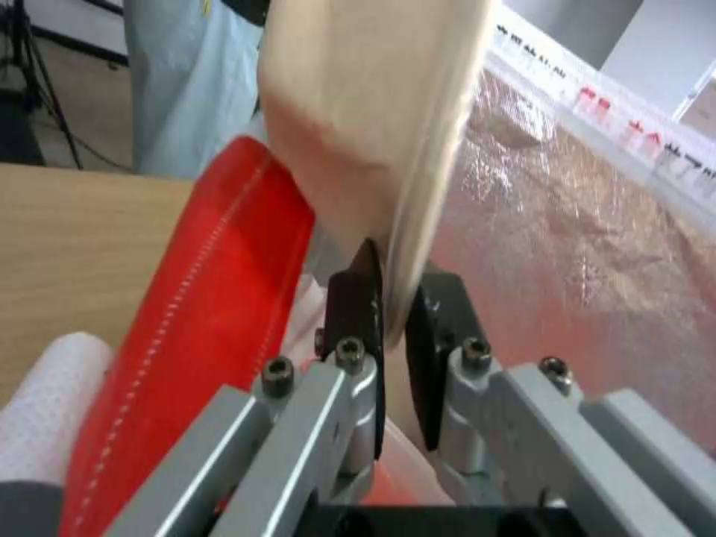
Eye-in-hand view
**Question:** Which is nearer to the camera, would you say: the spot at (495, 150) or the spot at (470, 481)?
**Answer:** It looks like the spot at (470, 481) is nearer.

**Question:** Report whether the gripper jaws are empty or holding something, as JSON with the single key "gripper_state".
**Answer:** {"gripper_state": "holding something"}

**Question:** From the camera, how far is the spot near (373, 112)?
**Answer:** 0.137 metres or so.

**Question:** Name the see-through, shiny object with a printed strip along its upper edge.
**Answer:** clear plastic bag

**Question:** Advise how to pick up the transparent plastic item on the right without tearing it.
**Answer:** Pinch its edge gently

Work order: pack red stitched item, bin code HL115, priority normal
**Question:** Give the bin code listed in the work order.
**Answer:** HL115

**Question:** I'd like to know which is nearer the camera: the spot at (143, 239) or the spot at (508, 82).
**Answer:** That's the spot at (508, 82).

